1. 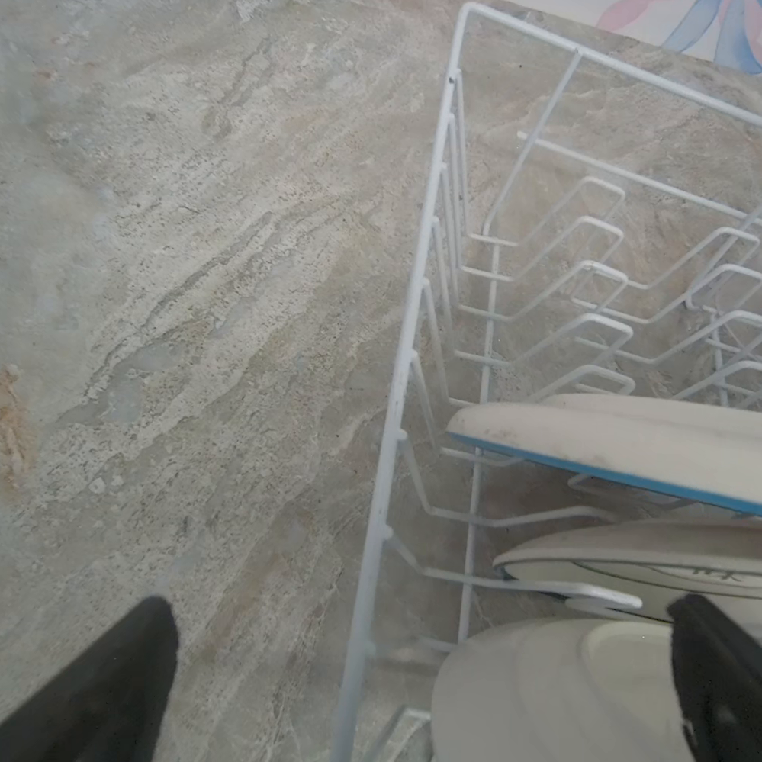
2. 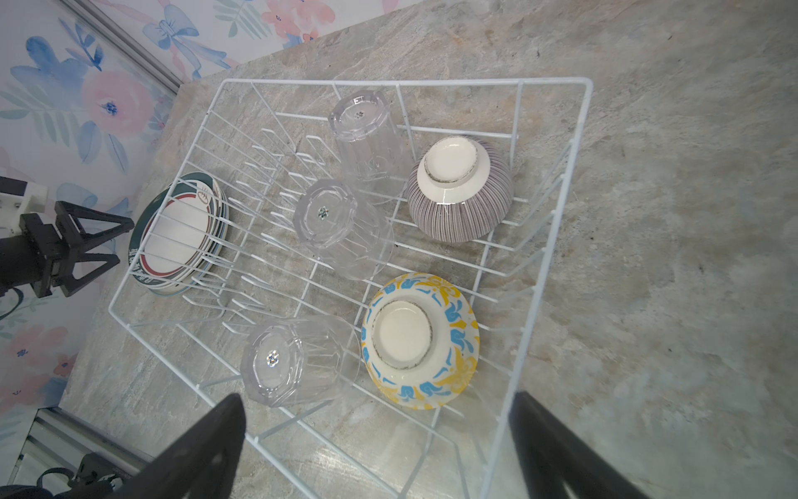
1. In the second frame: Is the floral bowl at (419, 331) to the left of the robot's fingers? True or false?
false
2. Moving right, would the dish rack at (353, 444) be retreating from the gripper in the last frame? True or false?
false
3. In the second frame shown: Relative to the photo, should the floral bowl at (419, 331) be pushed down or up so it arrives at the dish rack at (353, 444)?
down
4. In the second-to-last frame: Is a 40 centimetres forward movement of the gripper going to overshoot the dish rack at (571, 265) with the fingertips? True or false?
true
